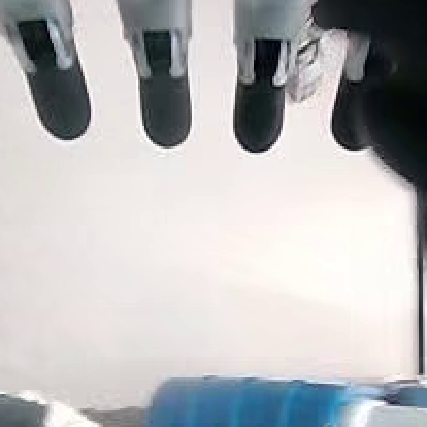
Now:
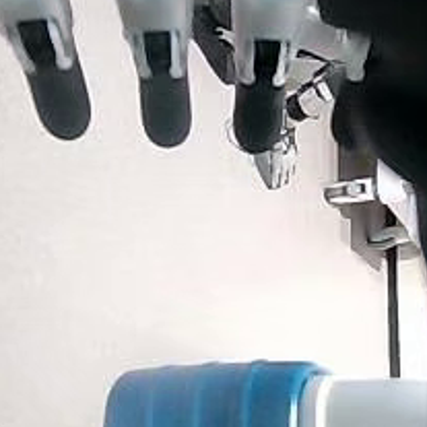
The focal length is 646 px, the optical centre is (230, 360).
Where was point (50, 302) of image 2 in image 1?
[77, 255]
